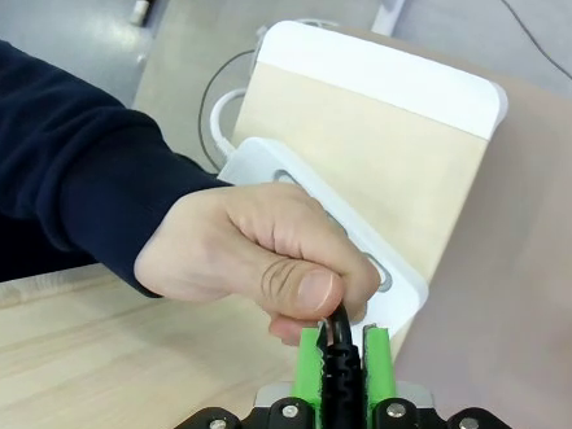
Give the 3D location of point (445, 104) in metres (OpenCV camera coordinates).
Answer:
(0.114, -0.081, 0.320)

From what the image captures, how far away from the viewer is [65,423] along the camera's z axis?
0.17 metres

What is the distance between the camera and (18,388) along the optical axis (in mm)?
181

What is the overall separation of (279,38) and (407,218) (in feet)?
0.60

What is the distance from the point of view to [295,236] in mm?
181

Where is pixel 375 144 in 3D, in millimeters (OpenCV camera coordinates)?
(67, -53, 346)

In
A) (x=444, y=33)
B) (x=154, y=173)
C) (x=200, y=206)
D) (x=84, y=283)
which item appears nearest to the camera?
(x=200, y=206)

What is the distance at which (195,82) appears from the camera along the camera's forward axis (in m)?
1.68

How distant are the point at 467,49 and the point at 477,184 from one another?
991 millimetres

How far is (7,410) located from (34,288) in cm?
10.2

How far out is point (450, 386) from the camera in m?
0.38

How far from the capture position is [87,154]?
229 millimetres

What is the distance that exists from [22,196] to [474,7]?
128.5 centimetres

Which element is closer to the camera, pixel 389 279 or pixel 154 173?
pixel 154 173

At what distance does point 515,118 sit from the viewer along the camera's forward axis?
13.58 inches

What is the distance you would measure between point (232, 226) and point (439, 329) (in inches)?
10.21

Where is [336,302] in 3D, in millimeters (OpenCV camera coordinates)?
(18, 31, 162)

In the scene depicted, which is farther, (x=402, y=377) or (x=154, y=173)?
(x=402, y=377)

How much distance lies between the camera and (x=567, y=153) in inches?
12.87

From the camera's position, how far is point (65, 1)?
2028mm

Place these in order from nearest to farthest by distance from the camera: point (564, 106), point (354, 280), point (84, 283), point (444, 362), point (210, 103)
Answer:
1. point (354, 280)
2. point (84, 283)
3. point (564, 106)
4. point (444, 362)
5. point (210, 103)

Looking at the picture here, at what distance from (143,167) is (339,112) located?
0.18 metres

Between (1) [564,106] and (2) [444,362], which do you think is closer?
(1) [564,106]
